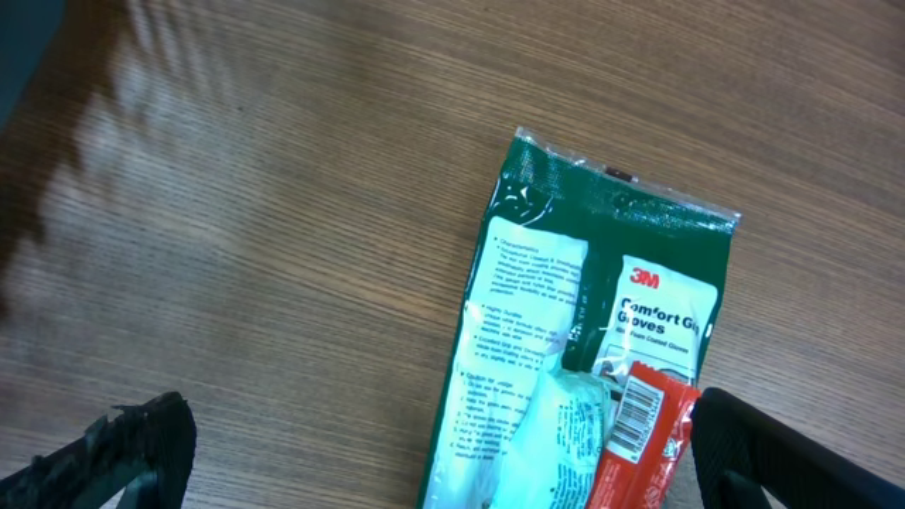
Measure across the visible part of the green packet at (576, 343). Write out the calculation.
Real size ~ 12.7 cm
Edge pixels: (460, 314), (697, 374)
Size in the image = sqrt((697 - 460)**2 + (374 - 314)**2) = 244 px
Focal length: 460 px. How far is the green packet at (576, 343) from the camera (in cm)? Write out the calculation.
Distance from the camera = focal length * real size / size in the image = 460 * 12.7 / 244 = 23.9 cm
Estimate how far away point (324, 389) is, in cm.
21.9
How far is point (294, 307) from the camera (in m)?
0.221
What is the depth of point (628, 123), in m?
0.259
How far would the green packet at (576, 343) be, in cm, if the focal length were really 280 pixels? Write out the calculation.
Distance from the camera = focal length * real size / size in the image = 280 * 12.7 / 244 = 14.6 cm
